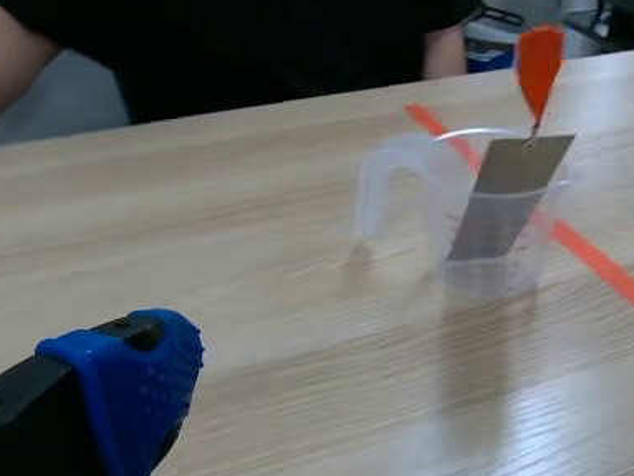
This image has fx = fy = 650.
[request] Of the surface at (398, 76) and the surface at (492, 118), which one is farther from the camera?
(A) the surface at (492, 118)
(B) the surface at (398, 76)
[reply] B
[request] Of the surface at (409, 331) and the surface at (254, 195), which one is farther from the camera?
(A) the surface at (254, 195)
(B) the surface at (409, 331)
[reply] A
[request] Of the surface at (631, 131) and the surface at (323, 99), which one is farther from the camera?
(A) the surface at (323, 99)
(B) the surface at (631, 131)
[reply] A
